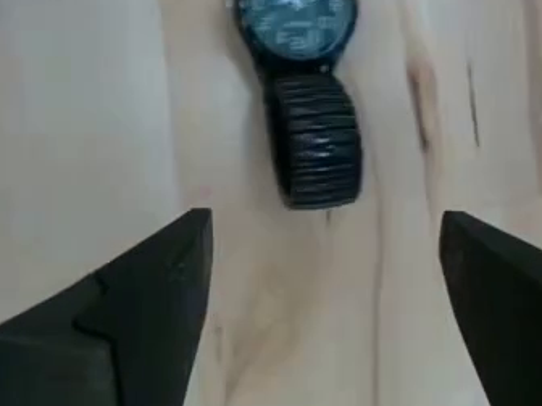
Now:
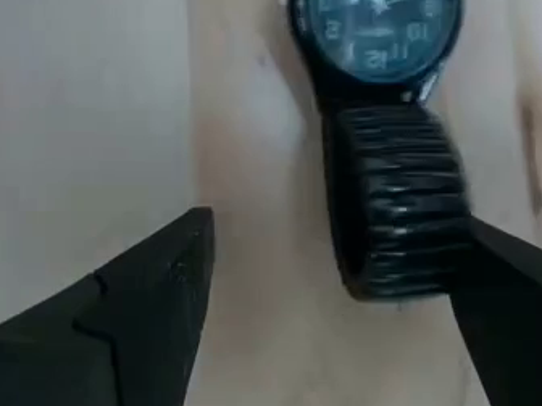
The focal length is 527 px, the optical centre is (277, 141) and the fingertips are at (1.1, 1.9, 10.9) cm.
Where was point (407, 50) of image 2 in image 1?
[319, 36]
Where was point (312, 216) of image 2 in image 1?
[258, 153]
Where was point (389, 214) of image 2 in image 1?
[311, 144]
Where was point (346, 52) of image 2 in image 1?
[275, 39]
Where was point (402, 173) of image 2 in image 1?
[320, 117]
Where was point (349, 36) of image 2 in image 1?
[277, 27]
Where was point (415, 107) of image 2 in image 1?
[328, 75]
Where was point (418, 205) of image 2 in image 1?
[332, 137]
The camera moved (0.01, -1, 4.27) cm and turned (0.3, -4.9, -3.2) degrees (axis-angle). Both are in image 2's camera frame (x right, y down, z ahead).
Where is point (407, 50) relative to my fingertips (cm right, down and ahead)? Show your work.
Same point in image 1: (319, 36)
Lens distortion: small
With the camera's turn undone = (319, 36) rotated by (-0.3, 4.9, 3.2) degrees = (371, 42)
Shift in x = 371 − 407 = -36 px
Pixels from centre = 371 − 277 = 94 px
Depth = (focal length × move right − pixels from centre × move ahead) ÷ shift = (527 × 0.01 − 94 × 4.27) ÷ (-36) = (5.27 − 401.38) ÷ (-36) = -396.11 ÷ (-36) = 11.0 cm
Right of the camera = (x − centre x) × depth ÷ focal length = (407 − 277) × 11.0 ÷ 527 = 2.7 cm
Down from the camera = (y − centre y) × depth ÷ focal length = (50 − 141) × 11.0 ÷ 527 = -1.9 cm
From the fingertips = (right, down, depth) − fingertips = (2.7, -1.9, 11.0) − (1.1, 1.9, 10.9) = (1.6, -3.8, 0.1) cm
Is that point where the fingertips would close? no
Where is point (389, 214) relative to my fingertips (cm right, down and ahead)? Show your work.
Same point in image 1: (311, 144)
Lens distortion: small
With the camera's turn undone = (311, 144) rotated by (-0.3, 4.9, 3.2) degrees = (356, 150)
Shift in y = 150 − 214 = -64 px
Pixels from centre = 150 − 141 = 9 px
Depth = (focal length × move down − pixels from centre × move ahead) ÷ shift = (527 × (-1) − 9 × 4.27) ÷ (-64) = (-527 − 38.43) ÷ (-64) = -565.43 ÷ (-64) = 8.8 cm
Right of the camera = (x − centre x) × depth ÷ focal length = (389 − 277) × 8.8 ÷ 527 = 1.9 cm
Down from the camera = (y − centre y) × depth ÷ focal length = (214 − 141) × 8.8 ÷ 527 = 1.2 cm
From the fingertips = (right, down, depth) − fingertips = (1.9, 1.2, 8.8) − (1.1, 1.9, 10.9) = (0.8, -0.7, -2.1) cm
Is that point where the fingertips would close? maybe
